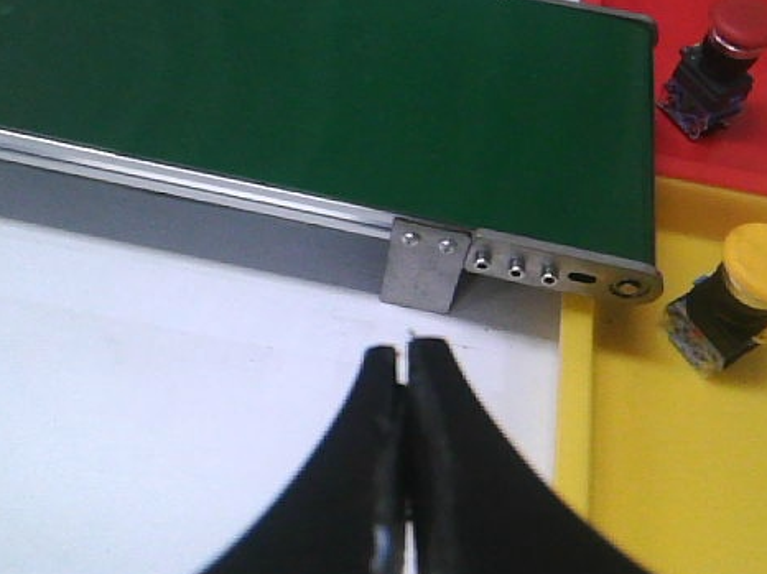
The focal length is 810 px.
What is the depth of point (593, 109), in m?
0.38
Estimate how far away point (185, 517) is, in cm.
32.3
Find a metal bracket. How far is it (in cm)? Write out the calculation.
Position in the image: (428, 254)
Edges: (387, 259), (460, 273)
Apparent span = √((460 − 387)² + (273 − 259)²) = 74 px
Physical span ≈ 3.2 cm
Depth = focal length × physical span / apparent span = 810 × 3.2 / 74 = 35.0 cm
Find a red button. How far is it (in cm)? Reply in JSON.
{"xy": [746, 22], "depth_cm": 41.4}
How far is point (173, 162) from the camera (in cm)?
33.8
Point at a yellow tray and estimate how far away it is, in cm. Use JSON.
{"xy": [764, 479], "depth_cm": 35.3}
